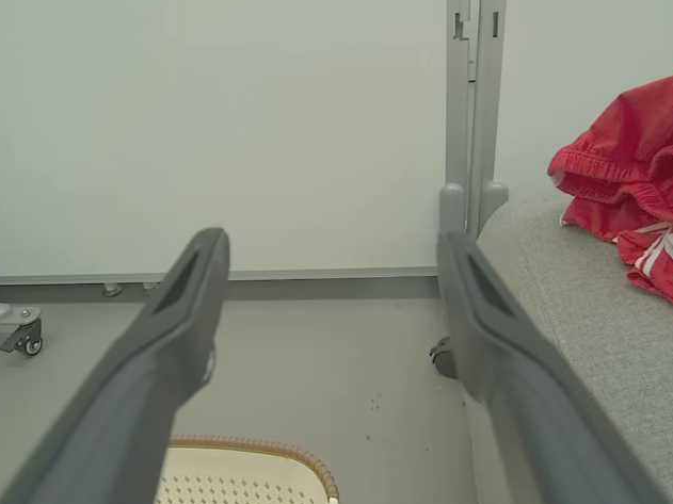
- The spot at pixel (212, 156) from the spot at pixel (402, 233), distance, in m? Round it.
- 0.35m
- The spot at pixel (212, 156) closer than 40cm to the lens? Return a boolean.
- False
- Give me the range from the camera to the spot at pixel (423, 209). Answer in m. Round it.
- 0.88m
